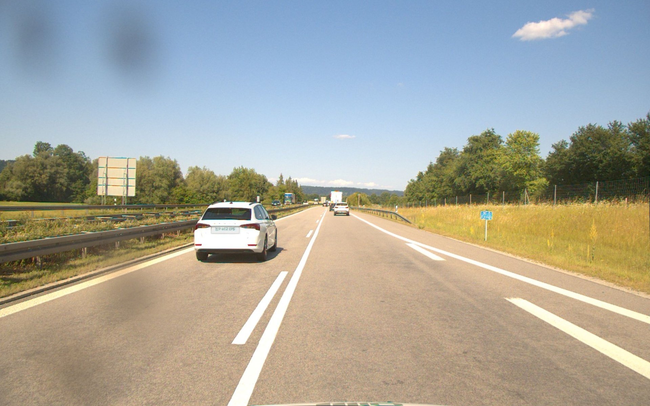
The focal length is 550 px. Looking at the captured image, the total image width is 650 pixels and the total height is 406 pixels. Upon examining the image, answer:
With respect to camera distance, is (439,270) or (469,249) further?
(469,249)

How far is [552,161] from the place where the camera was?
235 feet

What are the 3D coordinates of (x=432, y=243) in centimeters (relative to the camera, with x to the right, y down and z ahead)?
(392, 159, 2101)

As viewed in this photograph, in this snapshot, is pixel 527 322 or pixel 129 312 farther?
pixel 129 312

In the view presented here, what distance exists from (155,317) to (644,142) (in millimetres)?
61828

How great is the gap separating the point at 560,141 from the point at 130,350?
7671cm

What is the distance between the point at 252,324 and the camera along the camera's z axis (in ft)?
22.4

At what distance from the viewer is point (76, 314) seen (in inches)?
288

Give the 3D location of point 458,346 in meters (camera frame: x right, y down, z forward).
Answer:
(1.38, 1.51, 5.90)

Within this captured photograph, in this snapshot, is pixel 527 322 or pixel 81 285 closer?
pixel 527 322

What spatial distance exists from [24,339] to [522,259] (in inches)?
496

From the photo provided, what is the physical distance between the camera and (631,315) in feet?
25.1

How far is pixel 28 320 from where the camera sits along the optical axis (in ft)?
22.8

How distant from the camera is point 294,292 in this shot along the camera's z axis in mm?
9270

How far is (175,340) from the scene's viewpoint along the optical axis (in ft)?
19.9

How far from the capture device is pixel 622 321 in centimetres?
727

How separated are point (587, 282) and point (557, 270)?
1.64 meters

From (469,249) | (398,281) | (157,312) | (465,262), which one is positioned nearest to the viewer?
(157,312)

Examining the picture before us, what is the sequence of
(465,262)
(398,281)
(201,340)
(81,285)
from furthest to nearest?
(465,262) → (398,281) → (81,285) → (201,340)

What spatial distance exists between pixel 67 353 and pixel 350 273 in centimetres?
706

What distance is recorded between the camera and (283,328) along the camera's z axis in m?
6.71

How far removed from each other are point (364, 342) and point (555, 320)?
2852mm

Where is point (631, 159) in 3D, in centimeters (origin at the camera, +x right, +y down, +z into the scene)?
(3141, -405, 5706)
